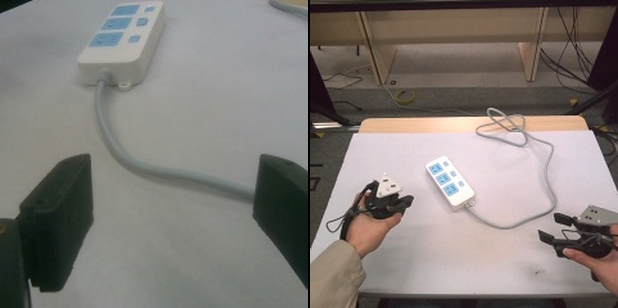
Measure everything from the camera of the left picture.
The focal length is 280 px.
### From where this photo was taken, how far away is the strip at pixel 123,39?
Roughly 300 mm.

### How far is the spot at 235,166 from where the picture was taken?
Roughly 208 mm.

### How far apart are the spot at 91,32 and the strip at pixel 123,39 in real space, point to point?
Roughly 110 mm.

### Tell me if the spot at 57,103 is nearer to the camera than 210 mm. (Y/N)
N.

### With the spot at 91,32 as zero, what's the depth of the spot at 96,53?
Roughly -93 mm.

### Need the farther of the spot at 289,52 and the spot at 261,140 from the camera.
The spot at 289,52.

